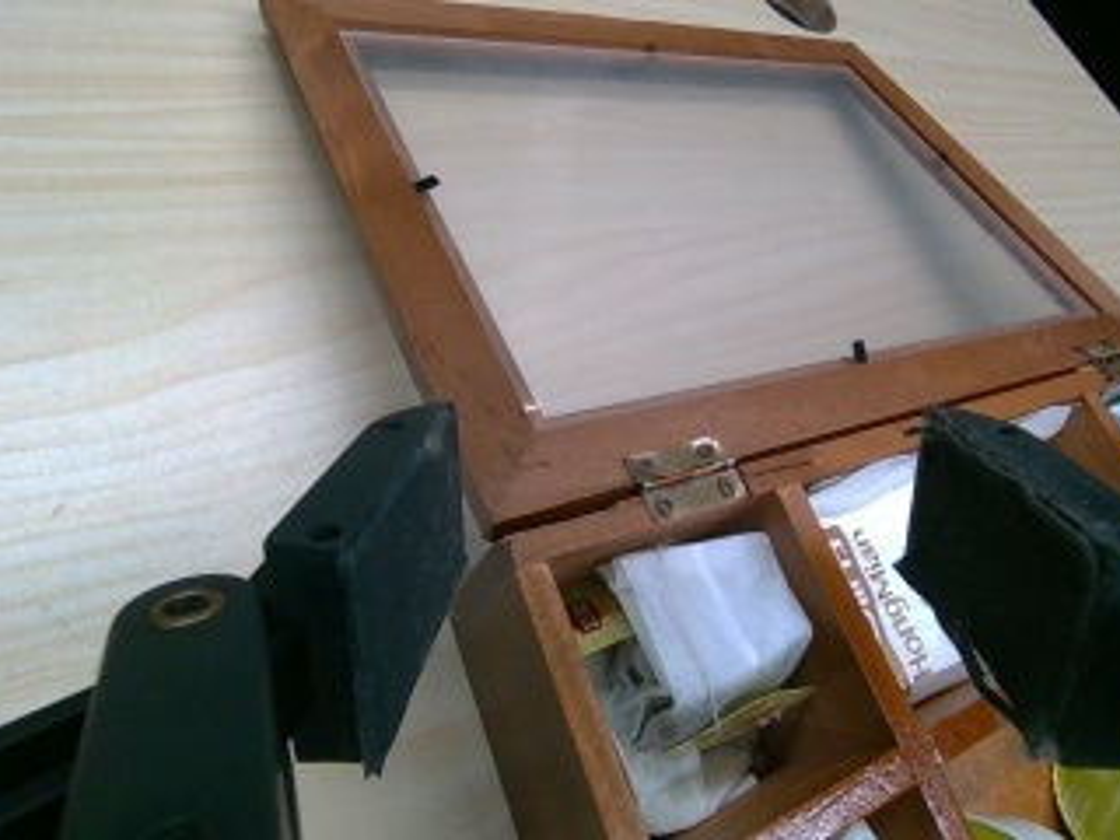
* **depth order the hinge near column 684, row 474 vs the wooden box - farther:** wooden box
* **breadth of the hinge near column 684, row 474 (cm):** 1.5
